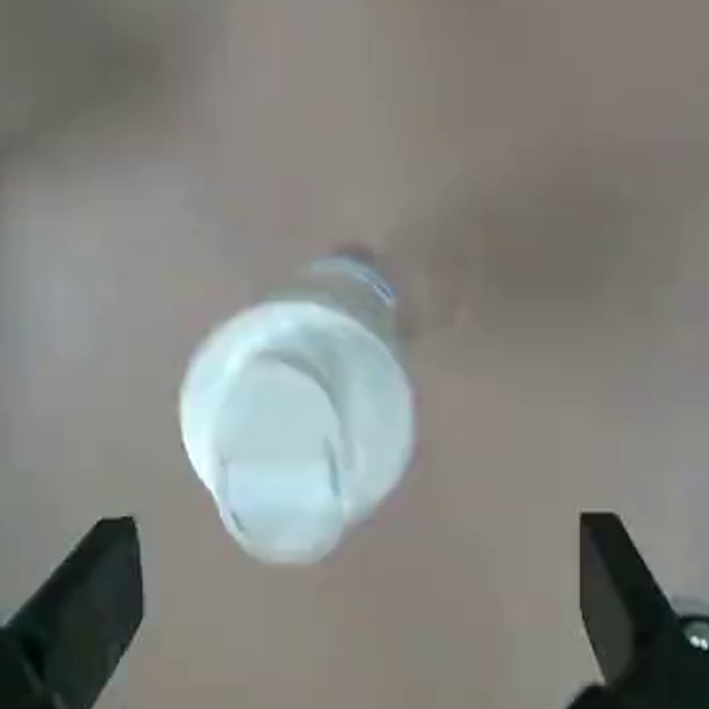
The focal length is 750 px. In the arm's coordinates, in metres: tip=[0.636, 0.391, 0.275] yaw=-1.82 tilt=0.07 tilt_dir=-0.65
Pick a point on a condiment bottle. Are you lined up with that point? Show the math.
Condiment bottle: at (299, 417)
Spot straight below the gripper: (374, 415)
Error right in the picture: about -0.022 m
Error up in the picture: about 0.005 m
Picture right, in the arm's axes = (cos(yaw), sin(yaw)) = (cos(-1.82), sin(-1.82)) = (-0.247, -0.969)
Picture up, in the arm's axes = (-sin(yaw), cos(yaw)) = (0.969, -0.247)
Move = error right * picture right + error up * picture up = -0.022 * (-0.247, -0.969) + 0.005 * (0.969, -0.247) = (0.010, 0.020) m
Target = tip + move = (0.636, 0.391) + (0.010, 0.020) = (0.646, 0.411) m
Distance to move = sqrt(0.010^2 + 0.020^2) = 0.022 m
Lined up (within 0.02 m)? 0.022 >= 0.02, so no
